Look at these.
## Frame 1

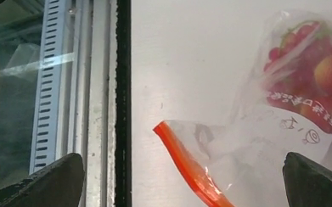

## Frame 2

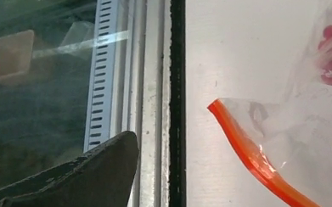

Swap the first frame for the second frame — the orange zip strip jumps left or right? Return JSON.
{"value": "right"}
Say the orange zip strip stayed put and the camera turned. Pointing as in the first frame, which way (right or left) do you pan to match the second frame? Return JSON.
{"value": "left"}
